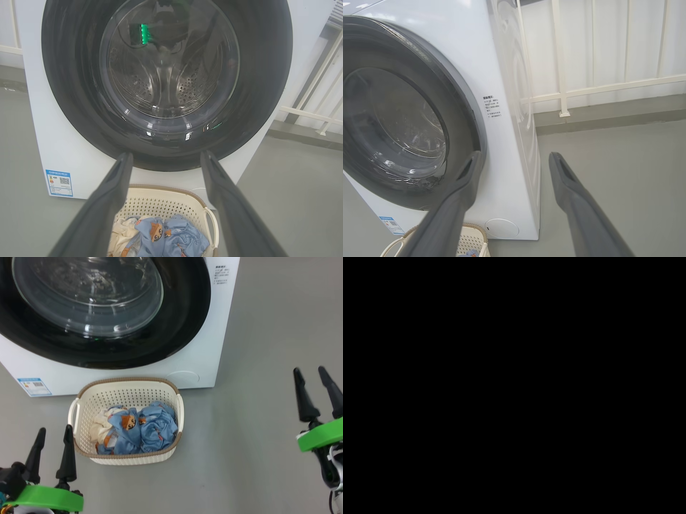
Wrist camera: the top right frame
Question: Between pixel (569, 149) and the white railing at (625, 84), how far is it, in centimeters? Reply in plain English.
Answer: About 58.9 cm, straight-line.

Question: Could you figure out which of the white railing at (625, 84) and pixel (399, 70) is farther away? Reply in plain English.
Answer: The white railing at (625, 84) lies farther out.

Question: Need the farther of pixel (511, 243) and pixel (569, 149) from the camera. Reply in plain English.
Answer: That's pixel (569, 149).

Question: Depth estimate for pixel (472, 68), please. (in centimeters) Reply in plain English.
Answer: Estimated at 34.3 cm.

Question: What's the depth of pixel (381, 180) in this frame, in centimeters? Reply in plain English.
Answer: Its depth is about 49.2 cm.

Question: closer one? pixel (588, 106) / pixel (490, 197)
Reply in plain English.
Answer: It's pixel (490, 197).

